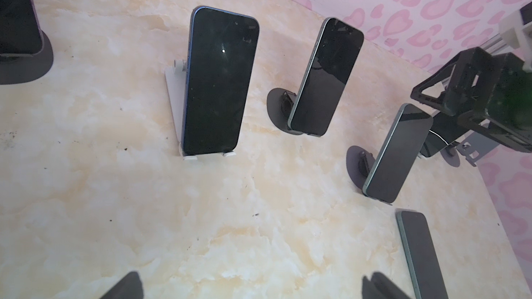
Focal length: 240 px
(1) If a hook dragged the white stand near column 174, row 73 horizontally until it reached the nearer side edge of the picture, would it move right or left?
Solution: left
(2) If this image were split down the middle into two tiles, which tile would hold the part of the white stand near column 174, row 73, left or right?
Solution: left
